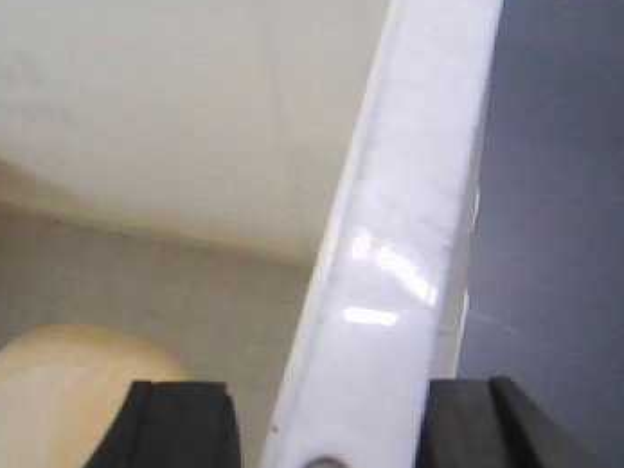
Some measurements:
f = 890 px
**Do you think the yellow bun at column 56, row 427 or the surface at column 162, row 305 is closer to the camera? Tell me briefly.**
Going with the yellow bun at column 56, row 427.

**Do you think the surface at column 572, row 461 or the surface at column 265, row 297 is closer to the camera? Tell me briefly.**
Going with the surface at column 572, row 461.

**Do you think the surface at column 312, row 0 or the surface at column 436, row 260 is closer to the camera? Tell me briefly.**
Going with the surface at column 436, row 260.

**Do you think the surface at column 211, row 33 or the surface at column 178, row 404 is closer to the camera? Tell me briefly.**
Going with the surface at column 178, row 404.

